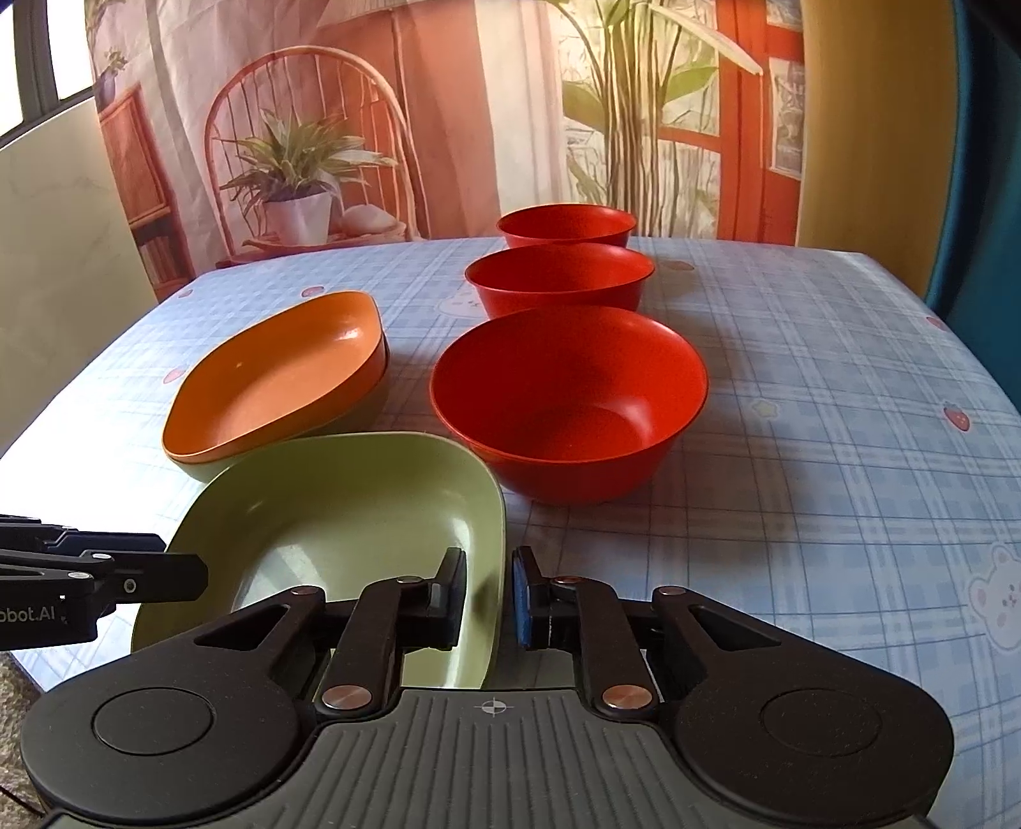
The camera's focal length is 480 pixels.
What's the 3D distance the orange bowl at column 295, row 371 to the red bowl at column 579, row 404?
Estimated: 196 millimetres.
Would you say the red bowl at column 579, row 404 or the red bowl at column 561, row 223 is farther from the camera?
The red bowl at column 561, row 223 is the more distant one.
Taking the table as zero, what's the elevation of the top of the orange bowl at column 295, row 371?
Its top is 59 millimetres up.
